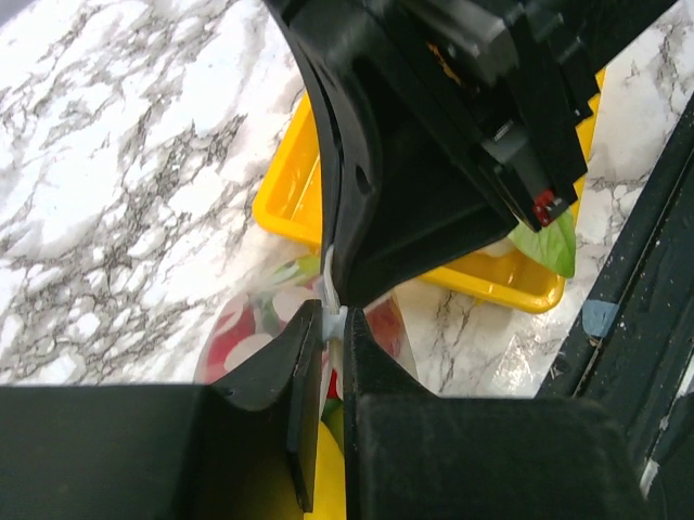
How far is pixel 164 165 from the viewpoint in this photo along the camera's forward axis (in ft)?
1.41

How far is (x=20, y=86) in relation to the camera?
473 mm

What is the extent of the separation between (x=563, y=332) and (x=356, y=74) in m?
0.34

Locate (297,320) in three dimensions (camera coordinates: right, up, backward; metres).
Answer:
(-0.015, -0.016, -0.125)

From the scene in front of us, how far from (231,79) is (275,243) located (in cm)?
20.3

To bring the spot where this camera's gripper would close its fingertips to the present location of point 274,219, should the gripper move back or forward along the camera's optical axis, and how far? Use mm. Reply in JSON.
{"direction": "forward", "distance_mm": 189}

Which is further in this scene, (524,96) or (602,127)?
(602,127)

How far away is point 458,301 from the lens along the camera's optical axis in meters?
0.37

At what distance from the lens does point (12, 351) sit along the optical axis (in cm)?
37.6

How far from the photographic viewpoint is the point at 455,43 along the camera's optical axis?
76 millimetres

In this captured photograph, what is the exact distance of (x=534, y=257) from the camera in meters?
0.29

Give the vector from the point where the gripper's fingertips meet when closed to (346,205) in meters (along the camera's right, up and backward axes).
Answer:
(0.005, 0.038, 0.015)

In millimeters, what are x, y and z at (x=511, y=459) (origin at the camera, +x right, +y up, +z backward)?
(11, -14, -30)

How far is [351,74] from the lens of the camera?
0.08 m

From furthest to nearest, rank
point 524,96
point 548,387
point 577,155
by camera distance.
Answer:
point 548,387 > point 577,155 > point 524,96

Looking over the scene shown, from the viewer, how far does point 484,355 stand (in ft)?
1.17

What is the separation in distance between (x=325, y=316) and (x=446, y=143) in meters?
0.06

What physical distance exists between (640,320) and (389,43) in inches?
15.07

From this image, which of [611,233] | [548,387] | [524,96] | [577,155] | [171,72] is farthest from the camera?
[171,72]

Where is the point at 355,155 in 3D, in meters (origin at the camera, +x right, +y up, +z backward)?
(0.001, 0.029, -0.113)

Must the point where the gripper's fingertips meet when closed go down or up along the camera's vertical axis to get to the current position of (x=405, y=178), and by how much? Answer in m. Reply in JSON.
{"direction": "up", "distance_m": 0.044}

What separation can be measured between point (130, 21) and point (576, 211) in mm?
528

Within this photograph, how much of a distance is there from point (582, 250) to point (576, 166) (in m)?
0.30

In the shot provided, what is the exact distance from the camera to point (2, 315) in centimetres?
38.7

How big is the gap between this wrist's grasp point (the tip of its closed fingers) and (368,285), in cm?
2.3

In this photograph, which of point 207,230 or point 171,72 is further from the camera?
point 171,72
